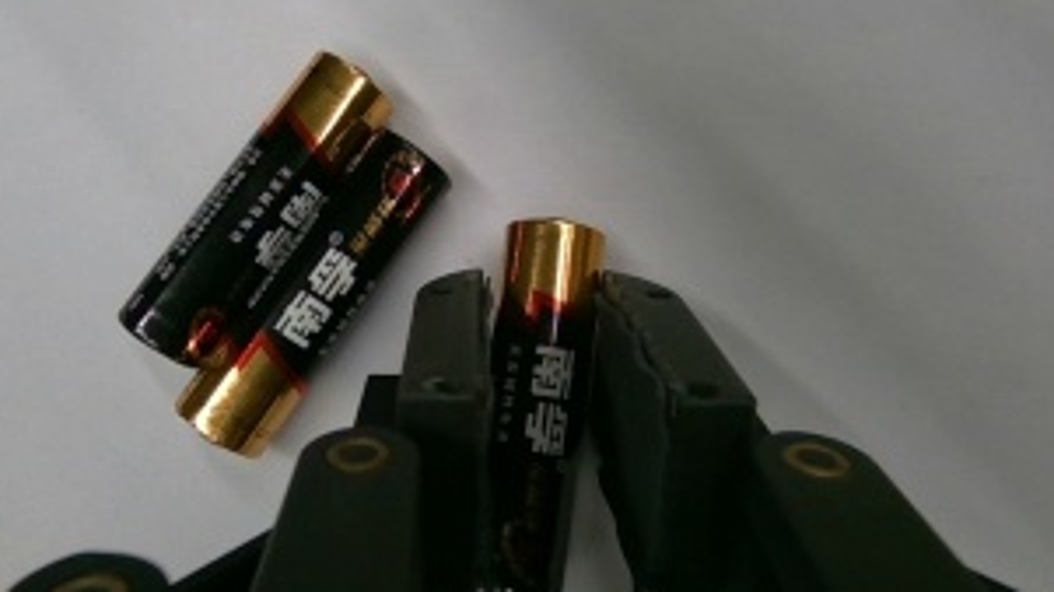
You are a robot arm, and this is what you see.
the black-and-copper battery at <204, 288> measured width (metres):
0.015
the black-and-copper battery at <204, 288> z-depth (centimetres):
10.5
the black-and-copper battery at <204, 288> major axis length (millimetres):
48
